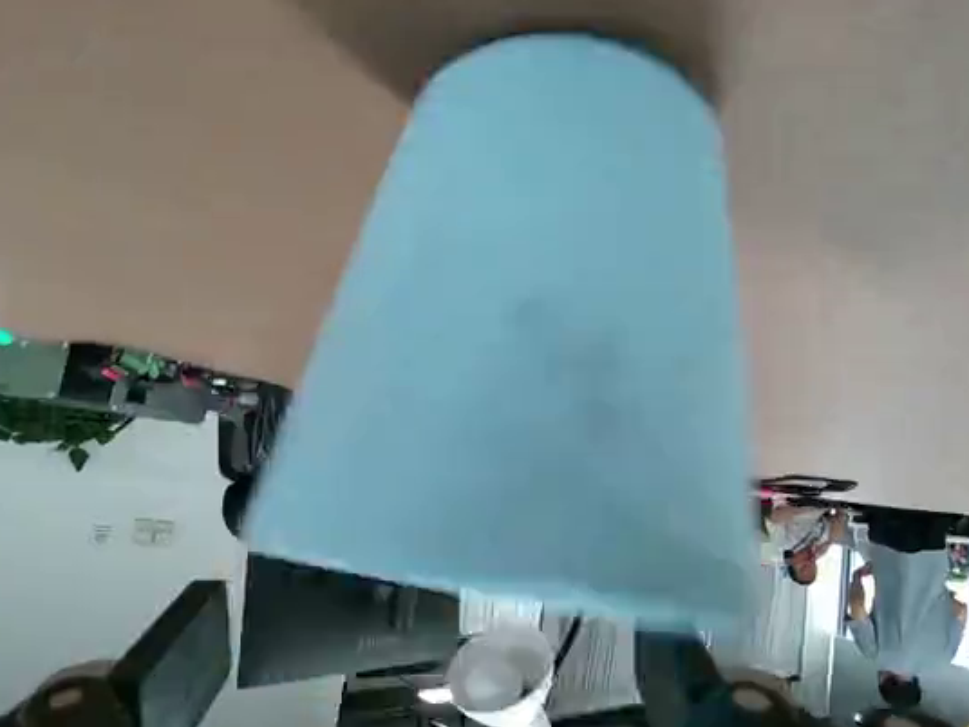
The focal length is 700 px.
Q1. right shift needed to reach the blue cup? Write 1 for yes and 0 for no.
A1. 1

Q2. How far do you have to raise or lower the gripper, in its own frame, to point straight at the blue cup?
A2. 6.0 centimetres up

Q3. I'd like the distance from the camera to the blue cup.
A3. about 8.3 centimetres

